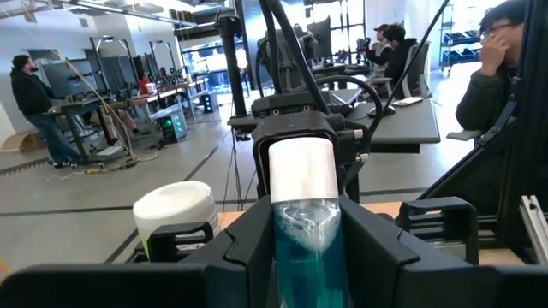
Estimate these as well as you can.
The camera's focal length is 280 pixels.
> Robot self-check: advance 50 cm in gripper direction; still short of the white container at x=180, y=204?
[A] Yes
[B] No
B
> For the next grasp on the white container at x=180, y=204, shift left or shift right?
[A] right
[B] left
B
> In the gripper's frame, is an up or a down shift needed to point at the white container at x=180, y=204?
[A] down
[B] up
A
